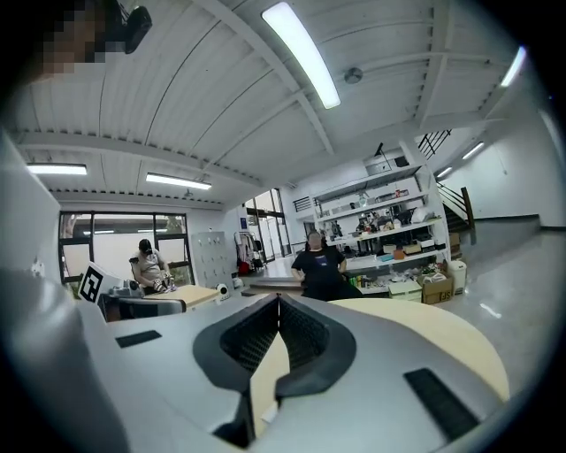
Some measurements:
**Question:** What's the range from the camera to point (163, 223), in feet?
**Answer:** 9.7 ft

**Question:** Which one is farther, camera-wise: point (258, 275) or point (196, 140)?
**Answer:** point (258, 275)

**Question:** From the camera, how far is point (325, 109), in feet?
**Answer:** 4.8 ft

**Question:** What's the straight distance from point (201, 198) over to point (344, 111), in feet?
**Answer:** 13.1 ft

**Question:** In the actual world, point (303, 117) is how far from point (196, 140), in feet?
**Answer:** 5.3 ft

